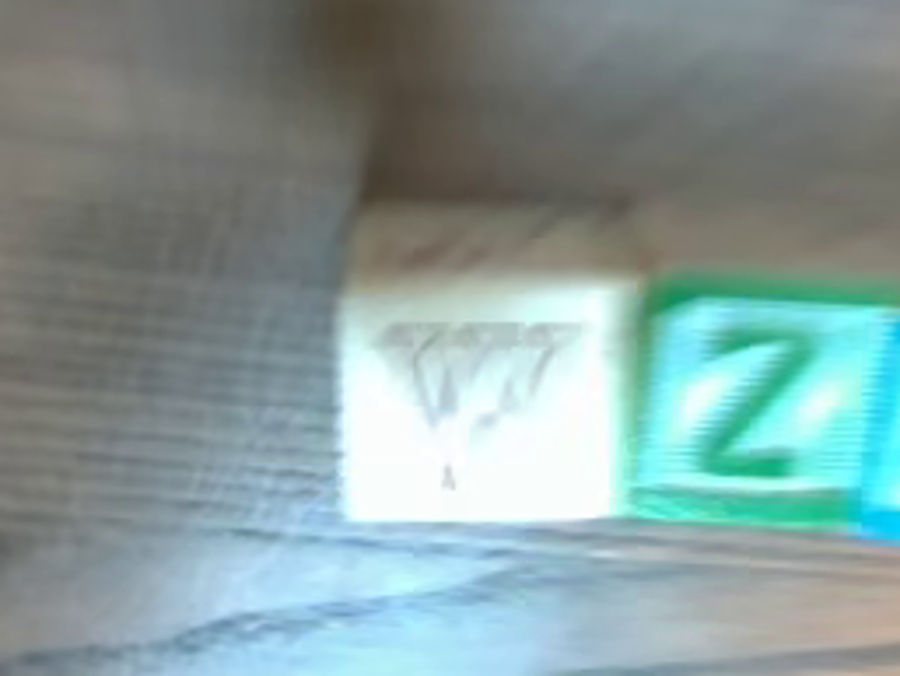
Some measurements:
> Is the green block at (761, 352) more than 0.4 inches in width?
Yes
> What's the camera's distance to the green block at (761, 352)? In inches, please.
4.8 inches
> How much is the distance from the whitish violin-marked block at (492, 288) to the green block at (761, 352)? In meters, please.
0.030 meters
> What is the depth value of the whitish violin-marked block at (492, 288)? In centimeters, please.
11.9 centimeters
